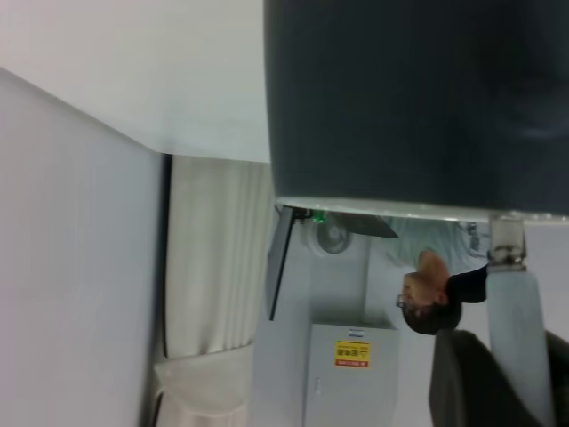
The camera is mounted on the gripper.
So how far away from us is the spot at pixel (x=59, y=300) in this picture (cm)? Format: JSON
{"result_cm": 53.2}
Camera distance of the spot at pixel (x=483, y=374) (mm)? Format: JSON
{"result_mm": 100}
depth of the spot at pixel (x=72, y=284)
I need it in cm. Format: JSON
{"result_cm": 55.7}
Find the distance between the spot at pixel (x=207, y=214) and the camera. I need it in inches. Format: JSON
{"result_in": 32.1}
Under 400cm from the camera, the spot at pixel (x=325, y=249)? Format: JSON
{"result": true}
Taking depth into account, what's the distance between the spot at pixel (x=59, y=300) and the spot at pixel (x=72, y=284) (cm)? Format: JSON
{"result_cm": 2.9}
